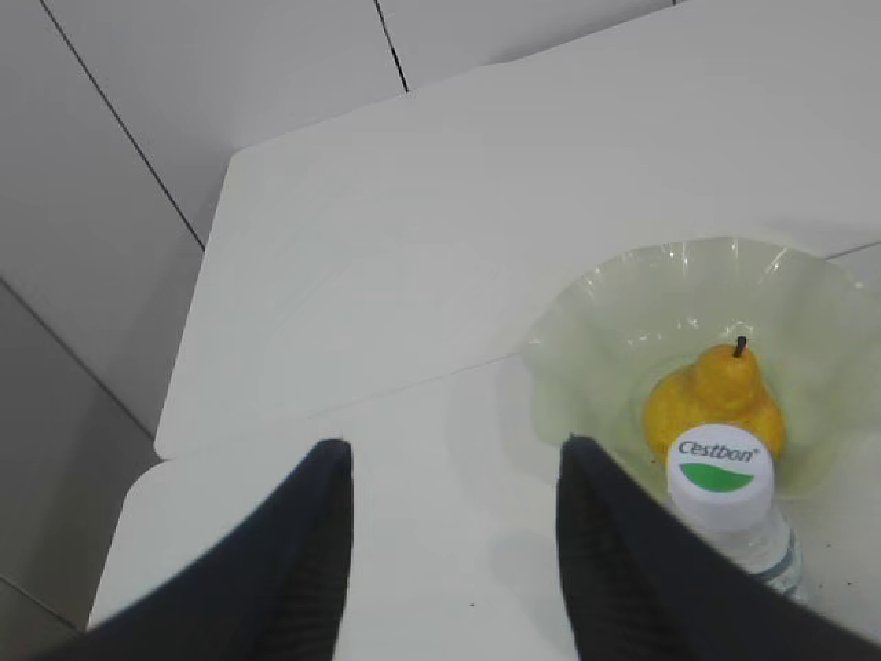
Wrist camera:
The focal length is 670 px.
Measured only along the gripper's pointing direction, how far away from the fingertips is the bottle cap?
A: 8 cm
B: 14 cm
Answer:
A
Whether the bottle cap is to the gripper's right.
A: No
B: Yes
Answer:
B
